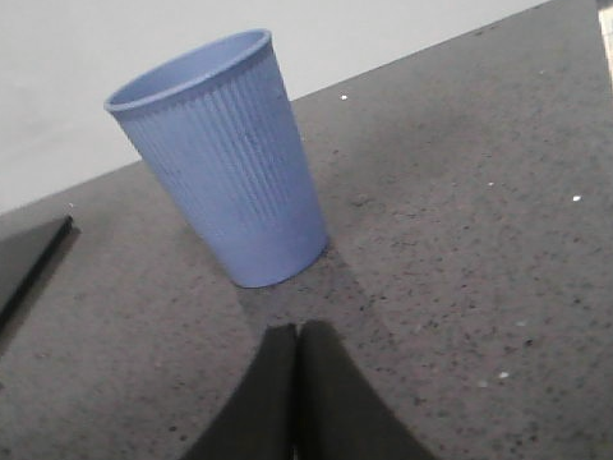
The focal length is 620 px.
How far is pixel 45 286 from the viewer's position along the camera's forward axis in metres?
0.42

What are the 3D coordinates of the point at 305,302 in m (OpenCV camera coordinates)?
(0.000, 0.032, 0.283)

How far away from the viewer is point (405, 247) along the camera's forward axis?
290mm

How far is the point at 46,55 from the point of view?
55.7cm

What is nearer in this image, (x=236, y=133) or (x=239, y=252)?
(x=236, y=133)

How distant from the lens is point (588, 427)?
0.581 ft

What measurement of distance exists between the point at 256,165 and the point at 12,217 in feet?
1.34

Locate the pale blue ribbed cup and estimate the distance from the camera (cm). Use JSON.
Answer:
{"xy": [222, 162], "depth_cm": 26.6}

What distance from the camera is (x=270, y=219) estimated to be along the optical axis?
28.6 cm

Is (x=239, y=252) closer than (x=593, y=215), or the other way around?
(x=593, y=215)

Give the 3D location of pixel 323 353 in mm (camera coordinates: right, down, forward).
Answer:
(3, 19, 100)

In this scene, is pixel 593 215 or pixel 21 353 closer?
pixel 593 215

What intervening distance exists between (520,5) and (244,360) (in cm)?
42.3

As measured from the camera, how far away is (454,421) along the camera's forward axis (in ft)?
0.64

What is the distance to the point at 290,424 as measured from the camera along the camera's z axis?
0.08 metres

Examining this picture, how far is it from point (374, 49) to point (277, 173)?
0.32 metres

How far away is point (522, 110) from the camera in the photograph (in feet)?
1.21

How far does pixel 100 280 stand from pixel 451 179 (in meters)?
0.22
